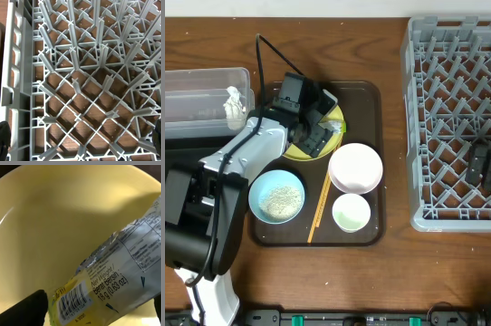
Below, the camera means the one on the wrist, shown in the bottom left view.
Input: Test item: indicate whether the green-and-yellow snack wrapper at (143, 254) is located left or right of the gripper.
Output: right
